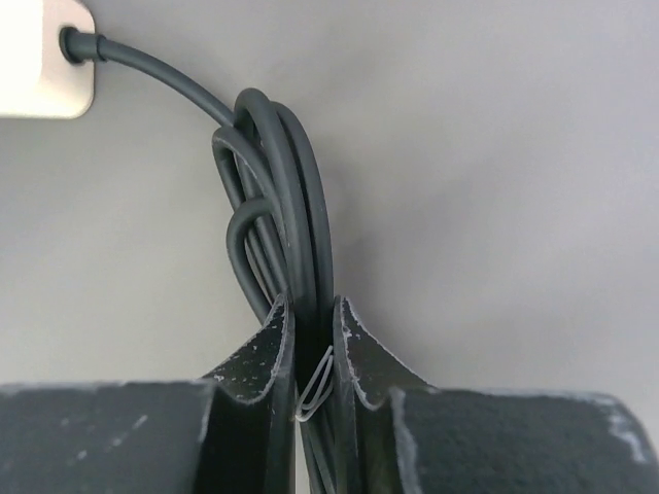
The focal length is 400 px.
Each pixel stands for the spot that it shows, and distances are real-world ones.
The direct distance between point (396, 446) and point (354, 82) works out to 0.151 m.
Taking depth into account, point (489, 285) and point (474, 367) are 0.034 m apart.
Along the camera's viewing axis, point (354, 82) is 0.160 m out.
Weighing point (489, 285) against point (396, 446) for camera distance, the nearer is point (396, 446).
